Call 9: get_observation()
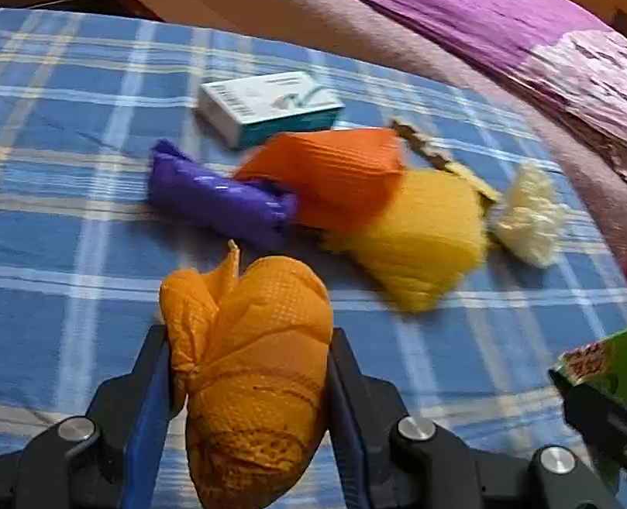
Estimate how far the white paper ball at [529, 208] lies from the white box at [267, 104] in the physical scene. The distance is about 18.1cm.
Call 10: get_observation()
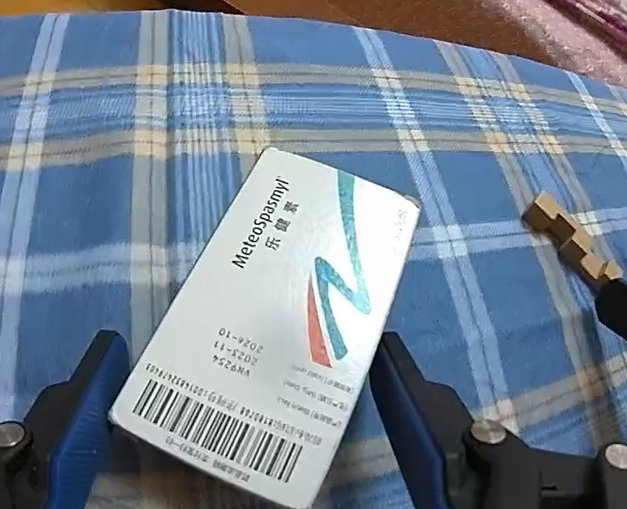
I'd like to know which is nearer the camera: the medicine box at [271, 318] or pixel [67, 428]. Pixel [67, 428] is the nearer one.
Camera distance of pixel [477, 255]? I'd say 17.2cm.
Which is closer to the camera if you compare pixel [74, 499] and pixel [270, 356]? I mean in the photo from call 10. Pixel [74, 499].
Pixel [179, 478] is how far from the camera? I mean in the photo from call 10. 11.2cm.
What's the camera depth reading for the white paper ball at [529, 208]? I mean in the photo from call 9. About 28.2cm.
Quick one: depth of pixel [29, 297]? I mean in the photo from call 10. Pixel [29, 297] sits about 12.3cm away.
